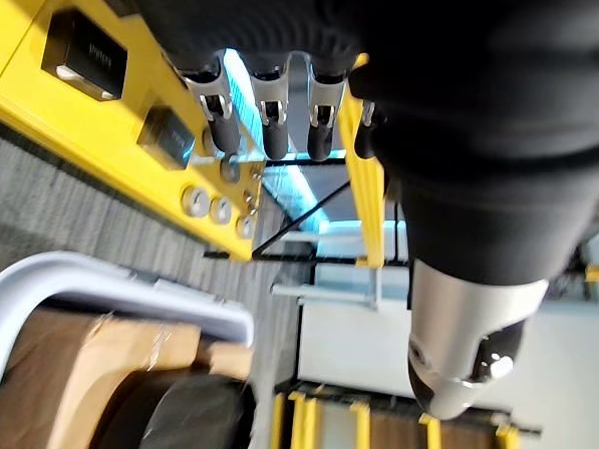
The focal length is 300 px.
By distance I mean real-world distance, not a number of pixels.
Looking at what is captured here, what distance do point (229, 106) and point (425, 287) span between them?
0.371 feet

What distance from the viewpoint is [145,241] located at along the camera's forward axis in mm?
895

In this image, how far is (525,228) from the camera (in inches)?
2.44

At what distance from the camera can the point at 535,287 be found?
0.075m

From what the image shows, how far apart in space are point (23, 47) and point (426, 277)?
1.929ft

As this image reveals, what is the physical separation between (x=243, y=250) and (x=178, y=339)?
0.729 metres

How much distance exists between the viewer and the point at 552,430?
160.9 cm

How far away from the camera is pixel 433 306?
0.310 ft

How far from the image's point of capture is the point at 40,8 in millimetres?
440

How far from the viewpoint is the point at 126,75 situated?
58.1 cm

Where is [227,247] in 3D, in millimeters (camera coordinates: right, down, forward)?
(-219, 68, 934)

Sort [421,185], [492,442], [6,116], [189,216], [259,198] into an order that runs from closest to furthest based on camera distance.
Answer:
[421,185], [6,116], [189,216], [259,198], [492,442]

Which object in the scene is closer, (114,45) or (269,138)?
(269,138)

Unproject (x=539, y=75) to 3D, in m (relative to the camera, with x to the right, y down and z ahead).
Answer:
(0.037, -0.023, 0.046)

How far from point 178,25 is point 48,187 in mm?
746

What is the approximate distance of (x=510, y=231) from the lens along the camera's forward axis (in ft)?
0.209

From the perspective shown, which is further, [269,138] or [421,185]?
[269,138]
